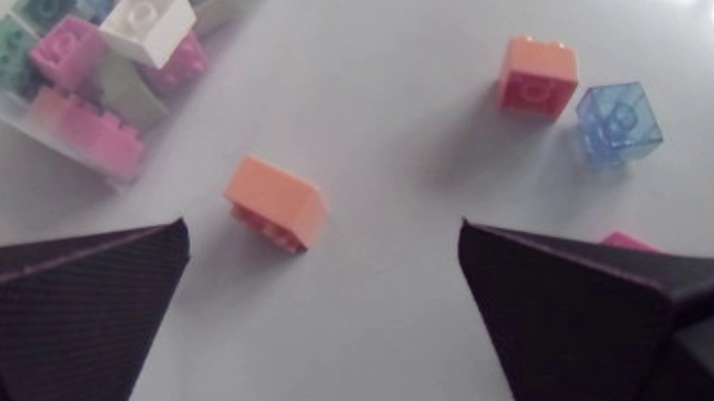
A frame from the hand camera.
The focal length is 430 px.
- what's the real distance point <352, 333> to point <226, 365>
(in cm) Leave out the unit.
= 5.4
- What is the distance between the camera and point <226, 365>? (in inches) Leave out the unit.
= 6.5
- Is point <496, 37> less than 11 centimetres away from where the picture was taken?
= No.
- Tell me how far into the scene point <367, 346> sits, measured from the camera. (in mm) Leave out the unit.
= 165
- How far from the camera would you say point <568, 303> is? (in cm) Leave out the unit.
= 6.6
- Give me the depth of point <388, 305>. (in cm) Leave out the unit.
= 17.0
